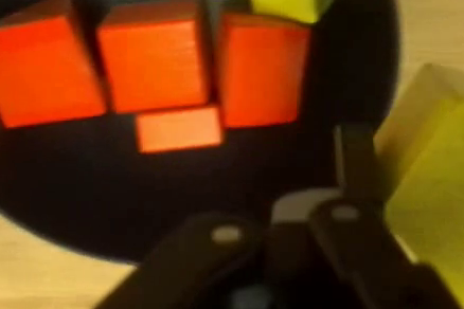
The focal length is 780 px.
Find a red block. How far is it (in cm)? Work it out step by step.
Location: (31, 58)
Edges: (14, 14), (54, 121)
Span in pixels = √((54 − 14)² + (121 − 14)²) = 114 px
True span ≈ 4.3 cm
Distance from the camera = focal length × true span ÷ span in pixels = 780 × 4.3 ÷ 114 = 29.4 cm
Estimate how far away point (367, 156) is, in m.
0.149
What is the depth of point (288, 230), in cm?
12.8
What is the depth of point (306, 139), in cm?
32.1
